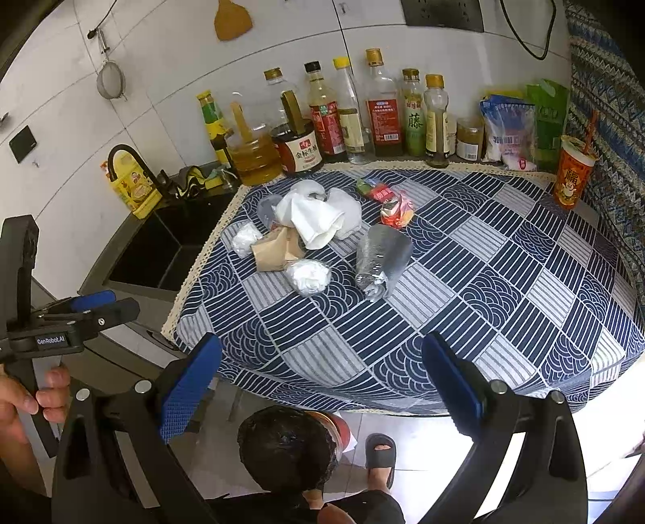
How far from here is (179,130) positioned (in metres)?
0.602

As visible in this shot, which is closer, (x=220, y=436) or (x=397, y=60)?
(x=397, y=60)

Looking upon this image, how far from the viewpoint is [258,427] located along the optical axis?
1.830ft

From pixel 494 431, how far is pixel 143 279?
0.910 meters

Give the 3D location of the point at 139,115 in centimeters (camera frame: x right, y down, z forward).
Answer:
(-60.9, -51.3, 54.8)

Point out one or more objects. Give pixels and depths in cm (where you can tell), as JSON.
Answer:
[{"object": "crushed clear plastic bottle", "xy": [381, 258]}, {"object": "blue patterned worktop", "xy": [464, 282], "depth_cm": 29.0}]

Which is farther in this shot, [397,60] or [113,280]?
[113,280]

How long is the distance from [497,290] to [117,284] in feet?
2.716

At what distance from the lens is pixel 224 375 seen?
1.284ft

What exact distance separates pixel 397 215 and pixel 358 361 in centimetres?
22.0

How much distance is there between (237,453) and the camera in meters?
0.906

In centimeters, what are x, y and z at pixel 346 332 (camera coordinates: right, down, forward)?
(3.2, 8.0, 29.4)

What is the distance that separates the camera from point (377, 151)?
514 millimetres

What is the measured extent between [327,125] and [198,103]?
1.291 ft

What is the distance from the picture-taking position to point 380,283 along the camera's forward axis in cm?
28.0

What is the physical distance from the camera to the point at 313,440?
0.565m

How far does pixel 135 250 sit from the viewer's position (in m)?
0.654

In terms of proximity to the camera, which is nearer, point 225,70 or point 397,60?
point 397,60
